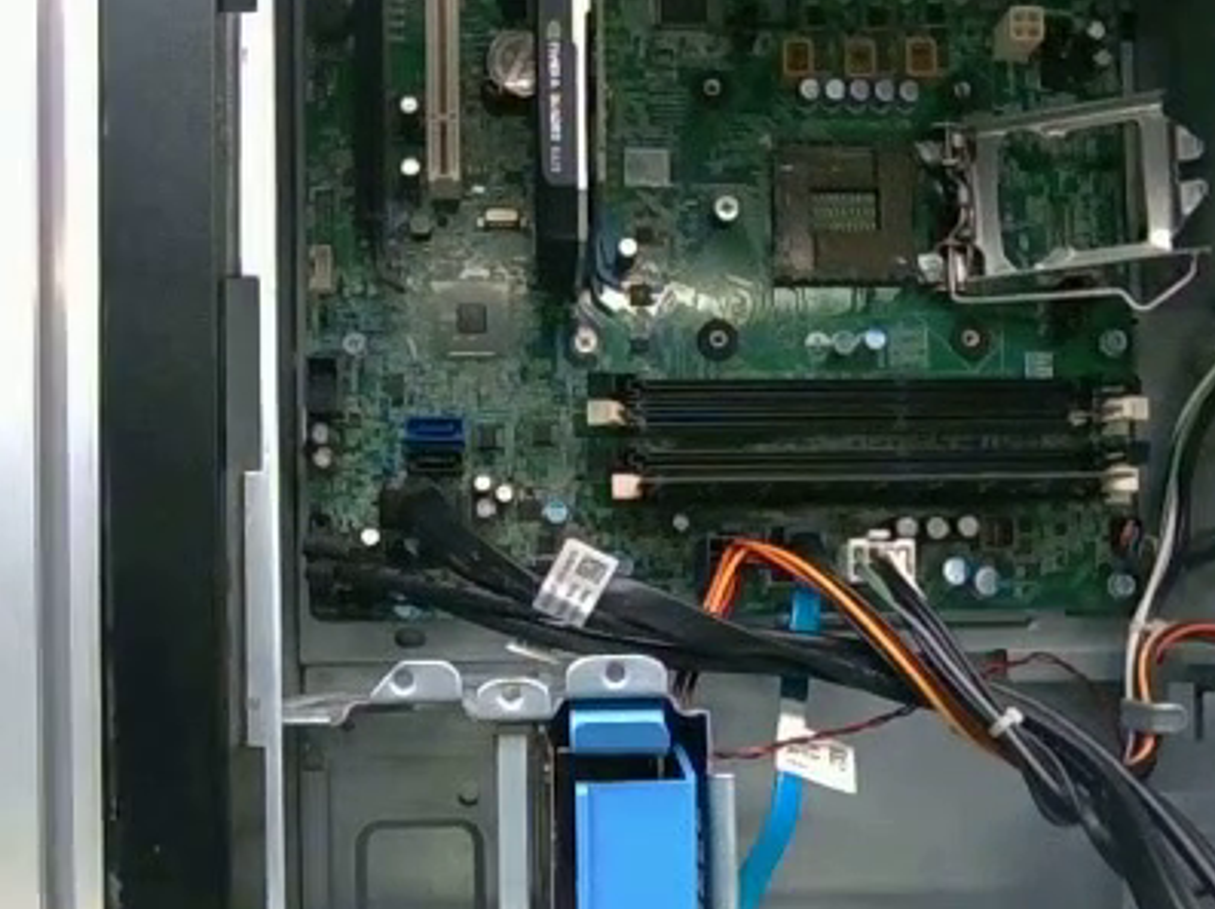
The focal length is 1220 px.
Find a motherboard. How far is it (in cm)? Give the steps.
Pixel: (714, 215)
Edge pixels: (304, 241), (1167, 241)
Size in the image = 1167 - 304 = 863 px
Real size ≈ 24.3 cm
Distance from the camera = focal length * real size / size in the image = 1220 * 24.3 / 863 = 34.4 cm
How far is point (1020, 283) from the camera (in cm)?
35.2
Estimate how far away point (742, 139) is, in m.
0.35
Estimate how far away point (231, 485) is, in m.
0.19
